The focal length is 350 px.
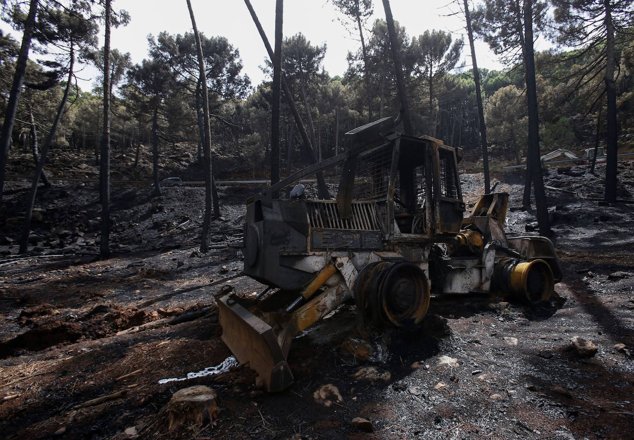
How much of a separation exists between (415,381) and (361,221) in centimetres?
204

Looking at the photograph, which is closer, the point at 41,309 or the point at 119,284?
the point at 41,309

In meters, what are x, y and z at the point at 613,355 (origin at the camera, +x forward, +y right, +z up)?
(3.61, 3.09, -1.41)

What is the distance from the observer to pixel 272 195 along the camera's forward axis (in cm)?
425

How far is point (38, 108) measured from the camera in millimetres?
22609

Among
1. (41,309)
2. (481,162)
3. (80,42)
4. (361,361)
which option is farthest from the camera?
(481,162)

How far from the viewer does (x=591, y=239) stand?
11203mm

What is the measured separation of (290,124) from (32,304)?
81.2 ft

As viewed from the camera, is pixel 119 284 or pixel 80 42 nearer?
pixel 119 284

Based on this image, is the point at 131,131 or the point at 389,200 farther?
the point at 131,131

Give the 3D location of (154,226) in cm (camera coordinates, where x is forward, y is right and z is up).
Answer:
(1989, -933, -36)

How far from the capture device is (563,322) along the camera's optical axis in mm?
4930

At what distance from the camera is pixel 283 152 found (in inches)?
1586

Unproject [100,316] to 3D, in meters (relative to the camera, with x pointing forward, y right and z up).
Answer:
(6.14, -3.84, -1.71)

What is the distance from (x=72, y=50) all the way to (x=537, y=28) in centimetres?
2222

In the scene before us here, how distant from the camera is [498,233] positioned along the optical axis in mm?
6375

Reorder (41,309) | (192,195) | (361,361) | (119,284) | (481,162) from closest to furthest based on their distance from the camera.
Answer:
(361,361) < (41,309) < (119,284) < (192,195) < (481,162)

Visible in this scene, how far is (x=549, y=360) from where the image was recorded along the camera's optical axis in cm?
360

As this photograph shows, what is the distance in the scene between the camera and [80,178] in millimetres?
30500

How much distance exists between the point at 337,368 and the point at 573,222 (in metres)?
13.9

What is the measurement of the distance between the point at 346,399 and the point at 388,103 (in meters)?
25.0

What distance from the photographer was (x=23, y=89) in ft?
69.8

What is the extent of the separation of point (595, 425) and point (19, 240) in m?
22.1
